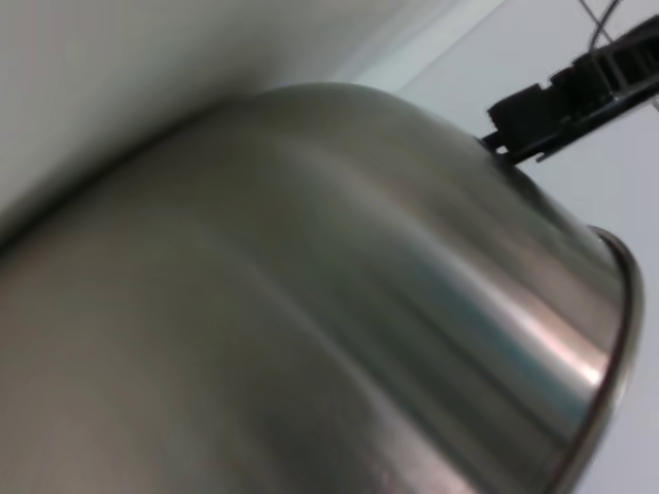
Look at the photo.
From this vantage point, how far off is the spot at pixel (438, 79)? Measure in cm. 73.9 cm
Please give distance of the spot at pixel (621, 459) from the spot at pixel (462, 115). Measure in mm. 479 mm
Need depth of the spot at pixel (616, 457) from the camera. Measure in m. 0.802 m
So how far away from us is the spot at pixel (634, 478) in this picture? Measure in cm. 79.8 cm
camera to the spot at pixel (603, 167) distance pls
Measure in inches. 27.4 in
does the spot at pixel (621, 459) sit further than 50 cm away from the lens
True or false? true
